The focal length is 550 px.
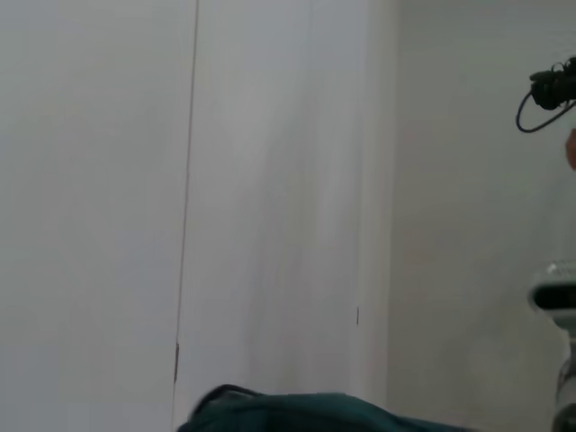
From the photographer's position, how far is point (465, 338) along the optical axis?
151.8cm

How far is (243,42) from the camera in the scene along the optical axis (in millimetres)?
754

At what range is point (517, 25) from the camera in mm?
1542

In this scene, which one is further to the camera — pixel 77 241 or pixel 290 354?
pixel 290 354

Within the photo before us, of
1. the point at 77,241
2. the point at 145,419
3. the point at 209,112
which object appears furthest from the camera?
the point at 209,112

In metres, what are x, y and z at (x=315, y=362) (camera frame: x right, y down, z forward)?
(0.063, 0.268, 1.026)

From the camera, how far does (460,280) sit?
1.54 m

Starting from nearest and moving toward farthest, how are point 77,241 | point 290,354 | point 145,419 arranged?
1. point 77,241
2. point 145,419
3. point 290,354

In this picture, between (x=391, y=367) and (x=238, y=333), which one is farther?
(x=391, y=367)

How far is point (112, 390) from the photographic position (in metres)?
0.53

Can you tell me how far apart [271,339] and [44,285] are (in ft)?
1.49

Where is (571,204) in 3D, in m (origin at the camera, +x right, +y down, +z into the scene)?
(0.759, -0.036, 1.449)

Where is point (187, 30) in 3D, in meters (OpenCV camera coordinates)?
(-0.108, -0.216, 0.631)

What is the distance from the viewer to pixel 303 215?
964mm

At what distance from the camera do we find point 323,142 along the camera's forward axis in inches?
41.41

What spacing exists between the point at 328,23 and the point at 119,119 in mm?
661

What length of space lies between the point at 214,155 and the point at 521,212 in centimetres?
108.9

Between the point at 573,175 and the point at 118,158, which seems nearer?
the point at 118,158

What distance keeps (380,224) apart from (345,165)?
1.126ft

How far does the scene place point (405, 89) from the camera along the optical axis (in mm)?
1650

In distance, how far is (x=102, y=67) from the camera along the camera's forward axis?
0.51 meters

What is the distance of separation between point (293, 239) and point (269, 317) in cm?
14.7

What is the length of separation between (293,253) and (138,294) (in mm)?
403
